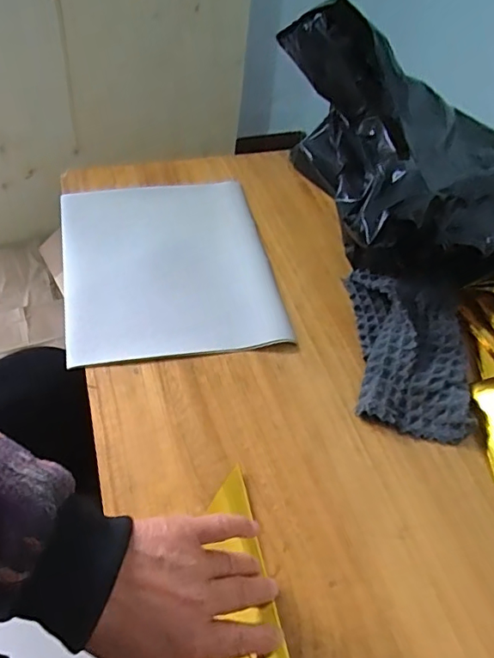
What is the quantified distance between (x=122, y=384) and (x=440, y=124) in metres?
0.483

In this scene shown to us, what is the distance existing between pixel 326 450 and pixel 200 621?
18.6 centimetres

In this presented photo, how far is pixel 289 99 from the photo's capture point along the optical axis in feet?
4.086

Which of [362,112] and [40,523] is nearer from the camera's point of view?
[40,523]

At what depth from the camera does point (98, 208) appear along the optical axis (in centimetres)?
56.9

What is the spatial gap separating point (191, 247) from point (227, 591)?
342mm

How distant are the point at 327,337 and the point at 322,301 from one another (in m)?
0.045

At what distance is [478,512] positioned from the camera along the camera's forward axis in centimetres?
43.0

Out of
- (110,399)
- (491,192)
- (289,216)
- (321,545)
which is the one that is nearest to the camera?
(321,545)

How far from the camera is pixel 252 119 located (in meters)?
1.273

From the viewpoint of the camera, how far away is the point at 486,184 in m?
0.560

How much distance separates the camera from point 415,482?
0.435 meters

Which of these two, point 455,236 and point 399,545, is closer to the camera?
point 399,545

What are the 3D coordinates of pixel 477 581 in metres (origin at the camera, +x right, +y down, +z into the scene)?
(0.156, 0.176, 0.395)

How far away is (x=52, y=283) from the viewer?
3.414 feet

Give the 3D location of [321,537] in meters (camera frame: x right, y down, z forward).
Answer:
(0.051, 0.153, 0.397)

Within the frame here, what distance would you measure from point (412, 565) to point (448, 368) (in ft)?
0.577

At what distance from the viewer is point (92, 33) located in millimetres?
1057

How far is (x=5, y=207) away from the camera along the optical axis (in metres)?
1.067

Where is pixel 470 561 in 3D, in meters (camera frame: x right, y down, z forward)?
(0.155, 0.166, 0.404)

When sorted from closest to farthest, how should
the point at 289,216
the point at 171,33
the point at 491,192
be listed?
the point at 491,192, the point at 289,216, the point at 171,33

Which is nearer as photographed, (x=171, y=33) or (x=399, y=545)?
(x=399, y=545)

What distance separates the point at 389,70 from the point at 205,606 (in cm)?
56.5
